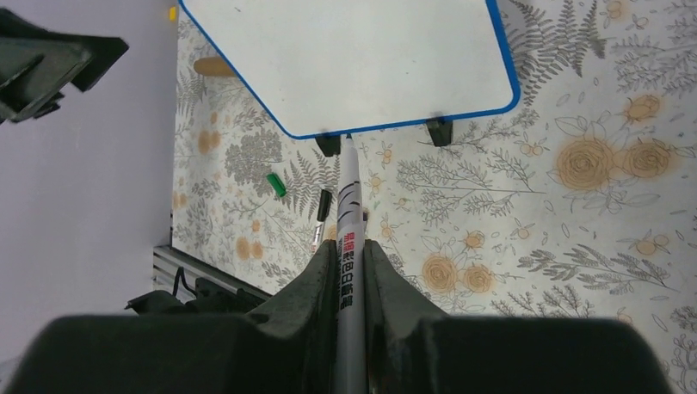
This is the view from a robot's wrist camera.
What is the distance between the camera and the point at 605,200? Spell it out.
Answer:
thirty centimetres
What is the Euclidean distance between the point at 15,315 and the point at 267,67? Spell it out.
Answer:
seventy centimetres
Determine whether the point at 267,67 is positioned farther from the camera than the point at 15,315.
Answer:
no
